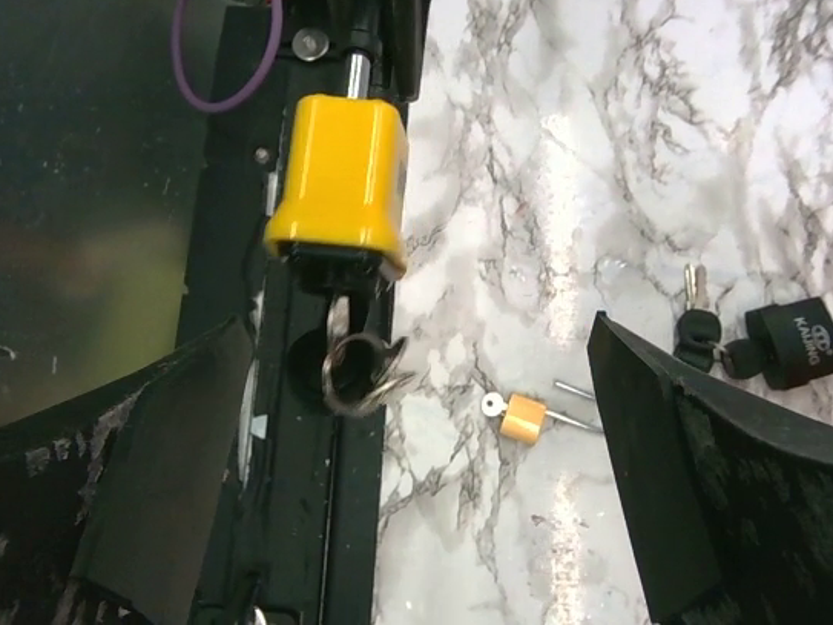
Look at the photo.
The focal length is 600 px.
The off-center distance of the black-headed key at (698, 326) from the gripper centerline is 0.185 m to the right.
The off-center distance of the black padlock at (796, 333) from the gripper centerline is 0.244 m to the right.
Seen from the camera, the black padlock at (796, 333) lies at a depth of 0.398 m.
